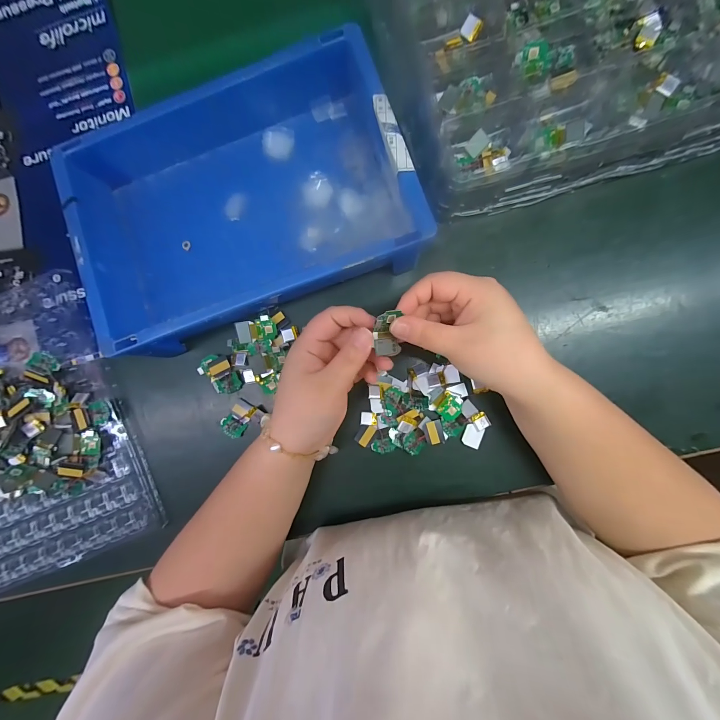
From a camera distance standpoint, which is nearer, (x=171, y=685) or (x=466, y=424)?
(x=171, y=685)

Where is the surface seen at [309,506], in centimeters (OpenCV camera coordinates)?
(-4.9, 14.3, 31.5)

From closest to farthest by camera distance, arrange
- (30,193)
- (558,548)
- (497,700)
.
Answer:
(497,700)
(558,548)
(30,193)

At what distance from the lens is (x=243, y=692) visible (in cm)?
18.0

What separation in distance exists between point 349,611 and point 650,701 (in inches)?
5.70

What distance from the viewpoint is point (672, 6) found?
273 millimetres

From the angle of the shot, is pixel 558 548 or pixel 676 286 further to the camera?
pixel 676 286

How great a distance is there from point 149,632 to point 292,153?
0.427m

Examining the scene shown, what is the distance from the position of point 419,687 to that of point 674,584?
0.200m

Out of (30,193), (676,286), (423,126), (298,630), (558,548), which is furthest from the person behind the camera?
(30,193)

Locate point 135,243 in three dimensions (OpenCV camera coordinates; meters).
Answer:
(-0.234, -0.121, 0.335)

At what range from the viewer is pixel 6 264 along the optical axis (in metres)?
0.370

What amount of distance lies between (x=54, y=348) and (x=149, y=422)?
0.424 feet

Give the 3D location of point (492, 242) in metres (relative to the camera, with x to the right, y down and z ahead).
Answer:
(0.134, -0.119, 0.326)

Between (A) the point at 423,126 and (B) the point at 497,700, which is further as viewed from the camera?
(A) the point at 423,126

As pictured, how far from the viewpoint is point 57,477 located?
1.095 feet

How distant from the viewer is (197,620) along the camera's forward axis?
0.797ft

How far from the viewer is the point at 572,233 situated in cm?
32.8

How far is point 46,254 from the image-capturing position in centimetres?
37.6

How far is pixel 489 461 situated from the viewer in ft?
1.054

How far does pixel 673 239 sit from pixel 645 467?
23.4 centimetres

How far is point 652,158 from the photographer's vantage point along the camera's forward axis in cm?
29.1

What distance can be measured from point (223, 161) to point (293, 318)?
0.604 feet
